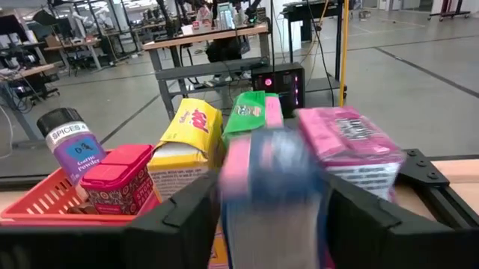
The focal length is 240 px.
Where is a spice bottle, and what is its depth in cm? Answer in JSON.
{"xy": [69, 146], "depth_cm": 26.3}
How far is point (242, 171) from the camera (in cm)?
8.9
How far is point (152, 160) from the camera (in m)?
0.140
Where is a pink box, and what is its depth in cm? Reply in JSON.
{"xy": [348, 146], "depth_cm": 13.0}
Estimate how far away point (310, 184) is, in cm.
8.2
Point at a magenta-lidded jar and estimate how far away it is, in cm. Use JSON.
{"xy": [120, 179], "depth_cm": 20.3}
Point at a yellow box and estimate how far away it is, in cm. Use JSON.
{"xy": [187, 142], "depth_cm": 14.1}
